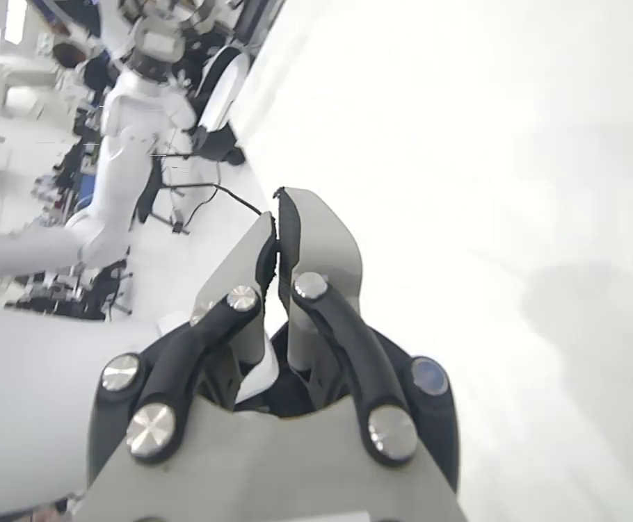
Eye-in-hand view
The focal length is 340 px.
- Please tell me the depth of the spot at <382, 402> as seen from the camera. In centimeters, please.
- About 6.6 centimeters from the camera.
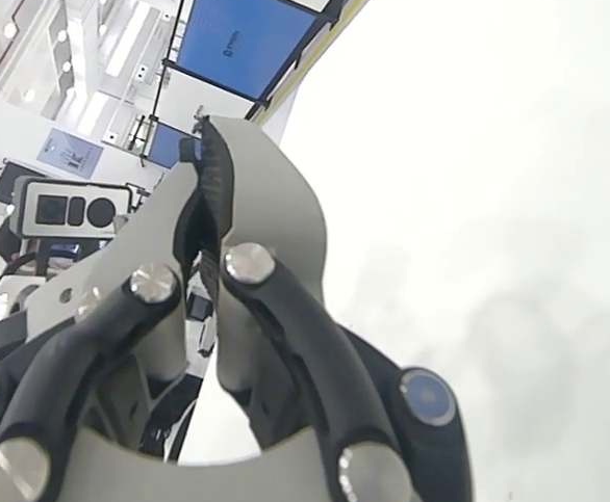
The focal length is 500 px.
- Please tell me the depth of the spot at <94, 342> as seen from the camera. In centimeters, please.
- About 7.6 centimeters from the camera.
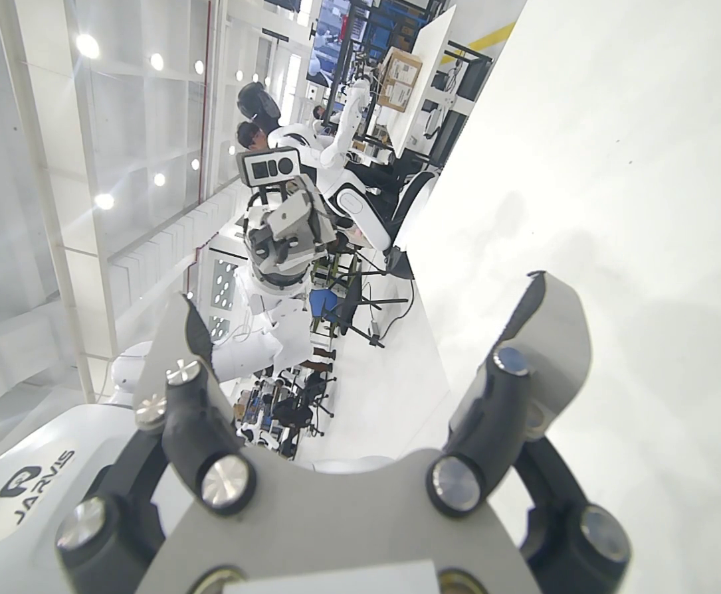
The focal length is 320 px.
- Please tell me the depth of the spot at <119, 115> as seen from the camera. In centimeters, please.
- About 333.7 centimeters from the camera.
